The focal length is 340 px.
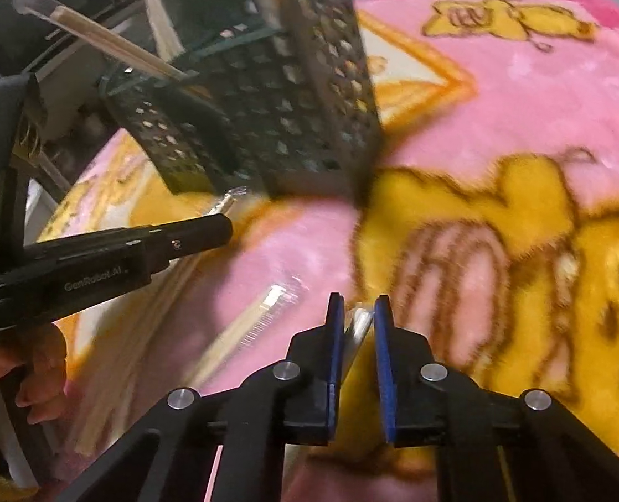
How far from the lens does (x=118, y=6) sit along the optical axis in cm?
71.7

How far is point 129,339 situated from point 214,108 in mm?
155

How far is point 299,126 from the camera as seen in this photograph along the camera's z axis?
0.163 meters

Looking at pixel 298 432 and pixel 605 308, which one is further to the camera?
pixel 605 308

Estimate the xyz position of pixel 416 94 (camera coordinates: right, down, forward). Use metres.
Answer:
(0.081, -0.121, 0.235)

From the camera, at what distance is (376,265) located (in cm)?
16.4

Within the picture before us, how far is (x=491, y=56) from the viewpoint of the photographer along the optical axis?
0.769 feet

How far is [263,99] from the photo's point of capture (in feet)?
0.509

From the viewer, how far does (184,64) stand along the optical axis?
0.616ft

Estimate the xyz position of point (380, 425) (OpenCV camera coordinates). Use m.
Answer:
(0.026, 0.070, 0.120)

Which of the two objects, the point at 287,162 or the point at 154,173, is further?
the point at 154,173

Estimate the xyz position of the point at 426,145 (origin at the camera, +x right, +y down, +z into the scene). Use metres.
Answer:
(0.072, -0.066, 0.197)

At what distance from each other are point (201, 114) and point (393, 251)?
138mm

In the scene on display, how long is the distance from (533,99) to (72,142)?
129.0 cm

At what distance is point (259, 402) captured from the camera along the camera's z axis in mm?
72

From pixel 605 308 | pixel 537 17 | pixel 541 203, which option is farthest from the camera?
pixel 537 17

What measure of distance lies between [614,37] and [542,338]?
0.328 metres

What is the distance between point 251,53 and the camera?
0.133 metres

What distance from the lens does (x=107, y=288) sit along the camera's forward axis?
0.115 meters

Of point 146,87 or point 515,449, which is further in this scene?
point 146,87

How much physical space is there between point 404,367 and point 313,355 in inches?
1.00

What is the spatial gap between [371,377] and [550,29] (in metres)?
0.377

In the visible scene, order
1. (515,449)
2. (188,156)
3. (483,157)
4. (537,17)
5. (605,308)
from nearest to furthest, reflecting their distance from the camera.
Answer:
(515,449)
(605,308)
(483,157)
(188,156)
(537,17)
